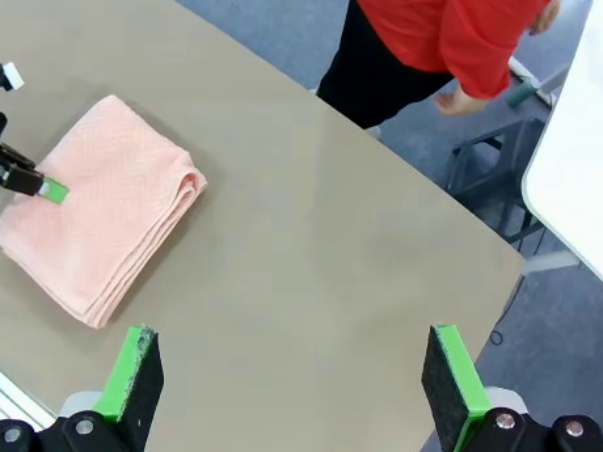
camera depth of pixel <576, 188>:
78.7 centimetres
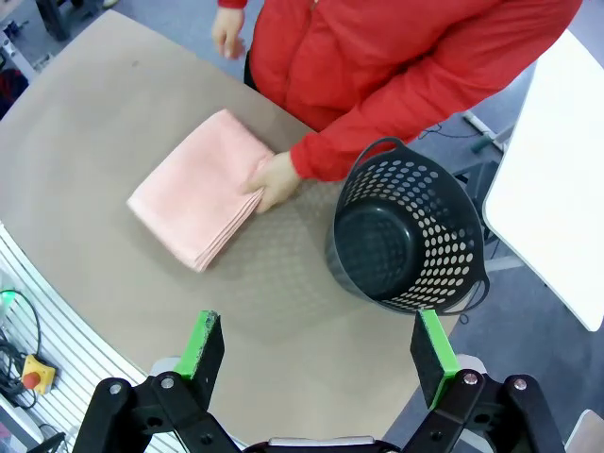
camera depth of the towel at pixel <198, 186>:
58.9 centimetres
